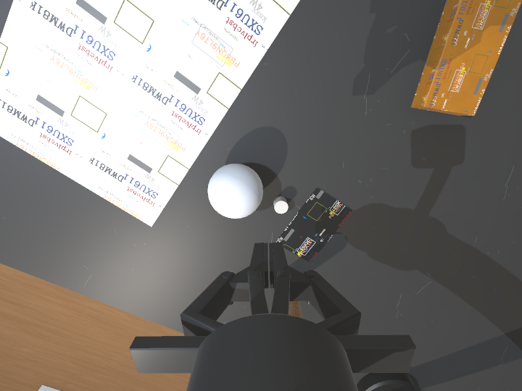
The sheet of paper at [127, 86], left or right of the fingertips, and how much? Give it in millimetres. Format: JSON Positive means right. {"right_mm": -141}
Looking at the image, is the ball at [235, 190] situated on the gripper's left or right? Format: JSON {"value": "left"}
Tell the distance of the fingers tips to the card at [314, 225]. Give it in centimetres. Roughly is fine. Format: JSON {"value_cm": 14}
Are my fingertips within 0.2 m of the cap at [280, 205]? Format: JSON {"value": true}
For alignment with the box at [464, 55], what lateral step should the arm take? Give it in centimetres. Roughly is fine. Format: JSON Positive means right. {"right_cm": 18}
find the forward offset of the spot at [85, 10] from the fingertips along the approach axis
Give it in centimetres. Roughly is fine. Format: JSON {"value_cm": 13}
